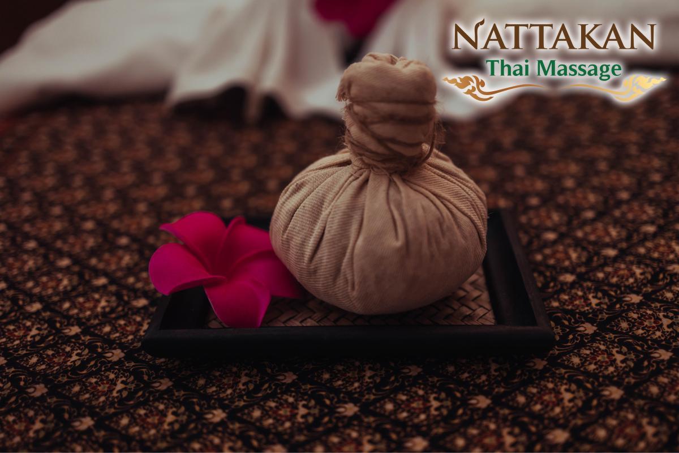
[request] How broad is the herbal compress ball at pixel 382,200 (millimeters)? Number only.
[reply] 120
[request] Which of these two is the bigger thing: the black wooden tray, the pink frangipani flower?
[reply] black wooden tray
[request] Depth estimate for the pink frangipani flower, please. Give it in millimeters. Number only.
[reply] 486
